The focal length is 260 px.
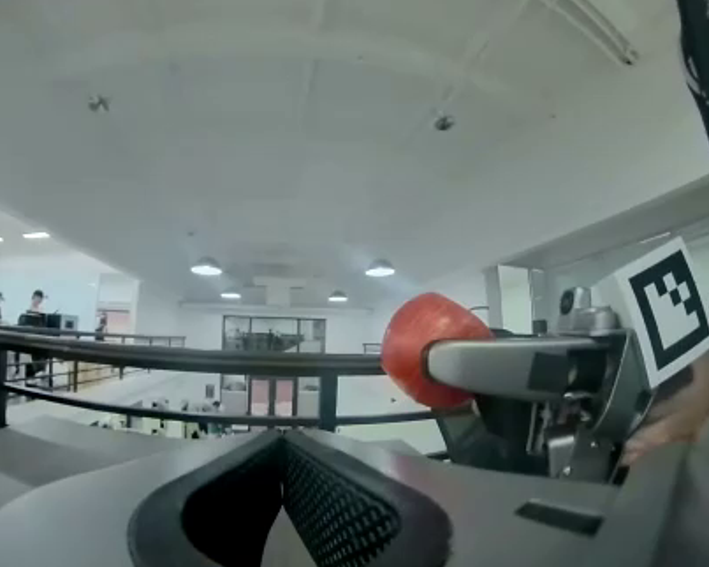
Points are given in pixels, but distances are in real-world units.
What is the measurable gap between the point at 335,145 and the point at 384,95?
2.741 ft

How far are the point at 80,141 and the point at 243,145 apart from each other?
1980 mm

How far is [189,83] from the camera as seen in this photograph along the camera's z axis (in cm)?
195.8

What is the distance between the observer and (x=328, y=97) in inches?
97.35

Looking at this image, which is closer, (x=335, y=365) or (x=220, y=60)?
(x=335, y=365)

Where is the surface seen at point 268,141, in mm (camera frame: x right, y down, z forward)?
(-950, -1722, 2871)

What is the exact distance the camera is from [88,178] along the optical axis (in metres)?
2.080

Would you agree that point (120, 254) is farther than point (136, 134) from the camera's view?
Yes

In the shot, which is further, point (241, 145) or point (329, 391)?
point (241, 145)

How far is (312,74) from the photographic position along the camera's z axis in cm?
220.1

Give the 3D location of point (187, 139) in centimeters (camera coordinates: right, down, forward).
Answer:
(-189.0, -178.8, 255.8)

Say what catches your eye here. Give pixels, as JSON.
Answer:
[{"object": "apple", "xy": [419, 346]}]

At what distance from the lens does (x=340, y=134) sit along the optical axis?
2916 millimetres

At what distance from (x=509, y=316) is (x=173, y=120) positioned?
18.101ft

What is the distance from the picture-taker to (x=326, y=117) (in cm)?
269.3

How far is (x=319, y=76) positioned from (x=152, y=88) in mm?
1695

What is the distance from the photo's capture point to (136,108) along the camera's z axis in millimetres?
1955

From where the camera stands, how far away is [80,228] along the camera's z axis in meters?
2.124
